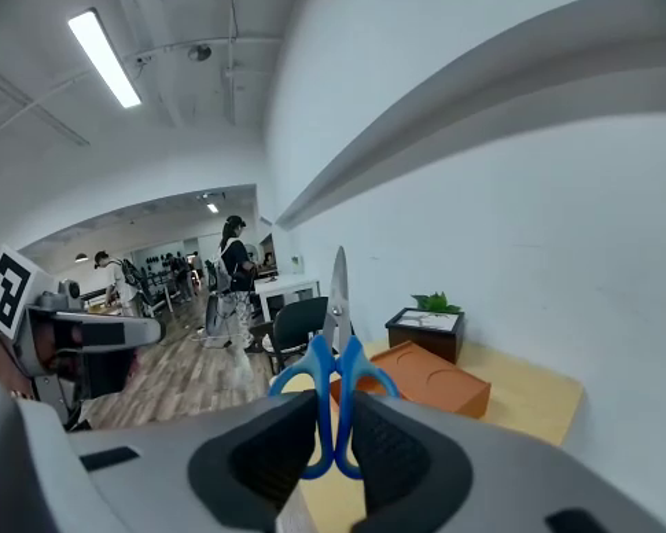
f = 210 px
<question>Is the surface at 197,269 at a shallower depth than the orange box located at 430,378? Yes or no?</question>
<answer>No</answer>
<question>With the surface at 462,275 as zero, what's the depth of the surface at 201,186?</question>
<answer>2.20 m</answer>
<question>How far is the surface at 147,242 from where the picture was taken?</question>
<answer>3.77 m</answer>
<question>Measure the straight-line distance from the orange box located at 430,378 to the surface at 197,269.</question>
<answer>5.00 m</answer>
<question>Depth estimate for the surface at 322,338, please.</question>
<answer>0.12 m</answer>
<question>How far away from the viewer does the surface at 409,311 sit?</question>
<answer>0.69 m</answer>
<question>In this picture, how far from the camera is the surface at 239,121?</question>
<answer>2.99 m</answer>
